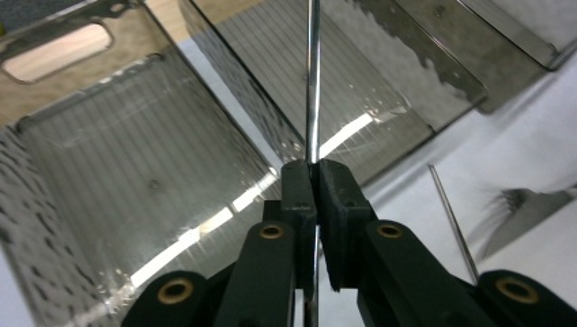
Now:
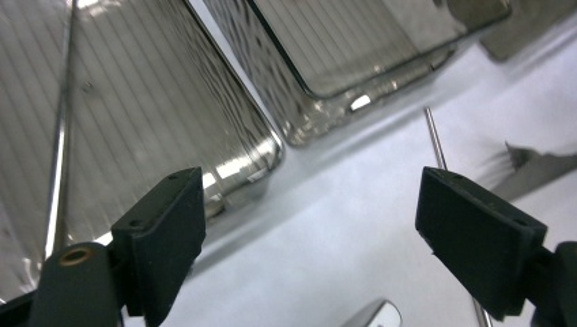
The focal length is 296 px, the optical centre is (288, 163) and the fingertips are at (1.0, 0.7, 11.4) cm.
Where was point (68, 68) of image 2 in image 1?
[135, 167]
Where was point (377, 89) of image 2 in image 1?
[391, 157]
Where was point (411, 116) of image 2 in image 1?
[418, 173]
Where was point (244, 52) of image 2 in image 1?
[275, 140]
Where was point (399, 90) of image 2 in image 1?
[408, 154]
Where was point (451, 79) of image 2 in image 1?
[448, 136]
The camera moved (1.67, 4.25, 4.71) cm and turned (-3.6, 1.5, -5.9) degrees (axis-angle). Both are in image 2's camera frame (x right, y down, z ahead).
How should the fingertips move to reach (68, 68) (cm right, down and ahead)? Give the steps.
Match in image 1: (135, 167)
Lens distortion: small
With the camera's turn undone = (135, 167) rotated by (3.6, -1.5, 5.9) degrees = (126, 132)
Shift in y = 132 - 68 = 64 px
Pixels from centre = 132 - 163 = -31 px
Depth = (focal length * move down - pixels from centre * move ahead) / shift = (296 * 4.25 - (-31) * 4.71) / 64 = (1258 - (-146.01)) / 64 = 1404.01 / 64 = 21.9 cm
Right of the camera ≈ -16.4 cm
Down from the camera ≈ -7.1 cm
From the fingertips = (right, down, depth) - fingertips = (-16.4, -7.1, 21.9) - (1.0, 0.7, 11.4) = (-17.4, -7.8, 10.5) cm
If I closed now, would that point be between the fingertips? no
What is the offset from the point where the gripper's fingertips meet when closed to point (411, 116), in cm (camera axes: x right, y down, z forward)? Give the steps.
Match in image 1: (418, 173)
Lens distortion: small
With the camera's turn undone = (418, 173) rotated by (3.6, -1.5, 5.9) degrees = (408, 167)
Shift in y = 167 - 116 = 51 px
Pixels from centre = 167 - 163 = 4 px
Depth = (focal length * move down - pixels from centre * move ahead) / shift = (296 * 4.25 - 4 * 4.71) / 51 = (1258 - 18.84) / 51 = 1239.16 / 51 = 24.3 cm
Right of the camera = (x - centre x) * depth / focal length = (411 - 288) * 24.3 / 296 = 10.1 cm
Down from the camera = (y - centre y) * depth / focal length = (116 - 163) * 24.3 / 296 = -3.9 cm
From the fingertips = (right, down, depth) - fingertips = (10.1, -3.9, 24.3) - (1.0, 0.7, 11.4) = (9.1, -4.6, 12.9) cm
If I closed now, would that point be between the fingertips? no
